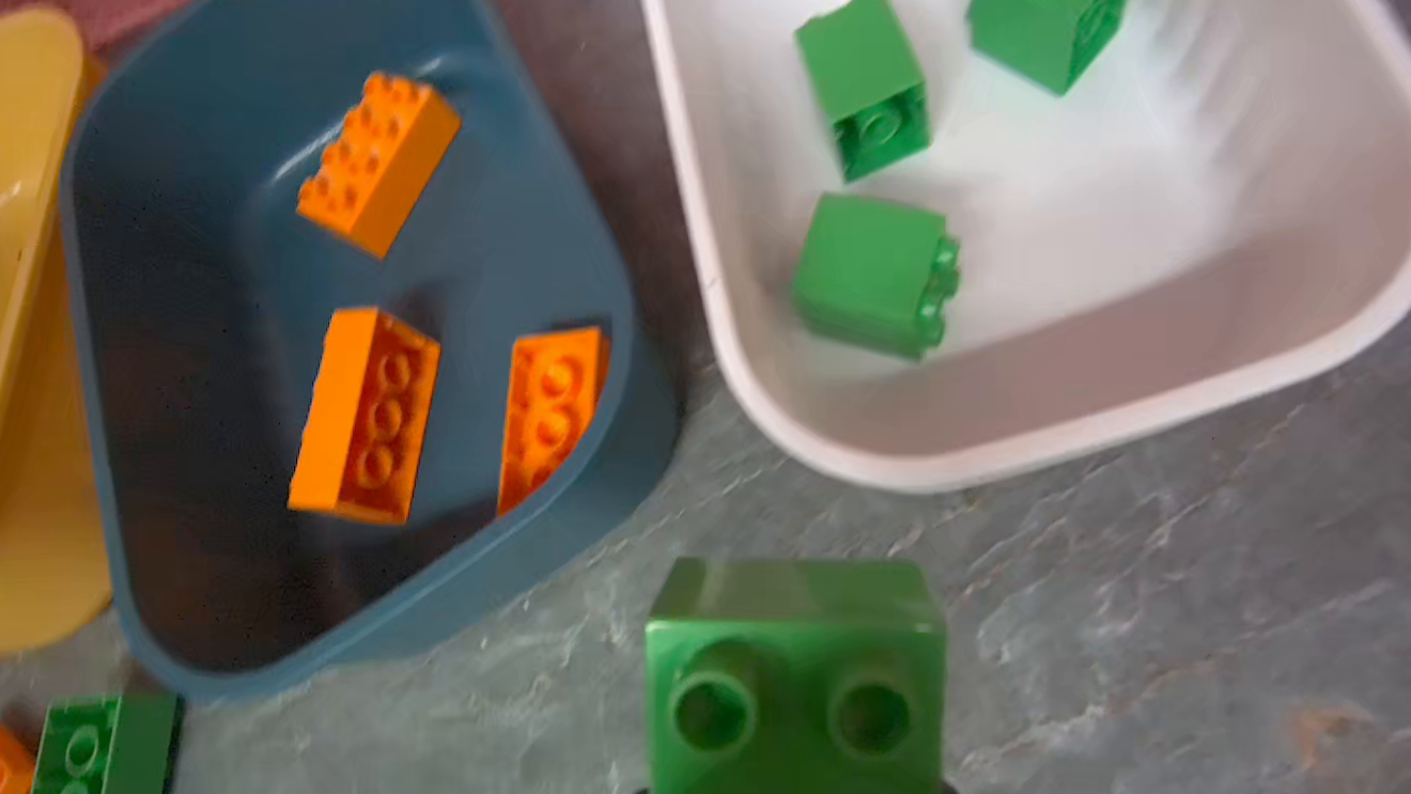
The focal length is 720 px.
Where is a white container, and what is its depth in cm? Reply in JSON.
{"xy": [1200, 219], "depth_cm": 22.0}
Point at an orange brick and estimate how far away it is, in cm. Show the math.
Pixel: (374, 388)
Edge pixels: (346, 517), (386, 316)
Apparent span = √((386 - 346)² + (517 - 316)²) = 205 px
True span ≈ 6.6 cm
Distance = focal length × true span / apparent span = 720 × 6.6 / 205 = 23.2 cm
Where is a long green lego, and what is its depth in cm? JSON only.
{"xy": [794, 651], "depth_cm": 7.4}
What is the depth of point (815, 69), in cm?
23.0
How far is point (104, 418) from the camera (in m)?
0.217
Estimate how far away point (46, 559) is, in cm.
24.6
